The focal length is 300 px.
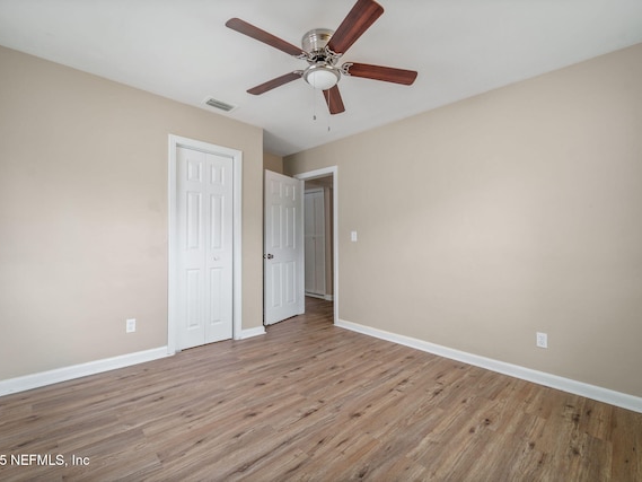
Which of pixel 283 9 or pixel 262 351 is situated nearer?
pixel 283 9

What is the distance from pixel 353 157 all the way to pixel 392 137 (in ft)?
1.93

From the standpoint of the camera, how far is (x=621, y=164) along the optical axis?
2.12 m

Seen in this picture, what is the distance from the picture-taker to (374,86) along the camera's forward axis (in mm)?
2677

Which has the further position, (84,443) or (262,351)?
(262,351)

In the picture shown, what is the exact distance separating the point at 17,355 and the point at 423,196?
3765mm

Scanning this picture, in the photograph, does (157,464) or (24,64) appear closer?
(157,464)

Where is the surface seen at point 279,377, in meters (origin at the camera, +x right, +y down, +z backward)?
(-0.35, 1.16, -2.55)

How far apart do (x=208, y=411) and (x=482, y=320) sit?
8.01ft

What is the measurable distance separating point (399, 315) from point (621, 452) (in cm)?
197

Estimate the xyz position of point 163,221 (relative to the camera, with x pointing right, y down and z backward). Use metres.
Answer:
(-1.56, -0.19, -3.00)

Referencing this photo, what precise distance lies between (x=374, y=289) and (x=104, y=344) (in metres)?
2.78

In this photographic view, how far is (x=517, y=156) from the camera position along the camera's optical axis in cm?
259

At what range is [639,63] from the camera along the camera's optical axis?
2071mm

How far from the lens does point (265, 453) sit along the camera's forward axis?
165cm

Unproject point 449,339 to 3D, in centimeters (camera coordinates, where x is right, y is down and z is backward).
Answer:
(131, 99, -301)

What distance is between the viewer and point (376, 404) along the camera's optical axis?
84.0 inches

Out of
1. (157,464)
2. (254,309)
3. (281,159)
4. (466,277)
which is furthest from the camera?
(281,159)

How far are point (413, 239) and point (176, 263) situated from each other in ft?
8.34

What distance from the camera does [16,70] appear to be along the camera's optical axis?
2314 mm

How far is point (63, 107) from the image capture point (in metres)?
2.50

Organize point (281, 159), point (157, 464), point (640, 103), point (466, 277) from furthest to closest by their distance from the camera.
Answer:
point (281, 159), point (466, 277), point (640, 103), point (157, 464)

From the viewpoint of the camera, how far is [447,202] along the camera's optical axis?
305 cm
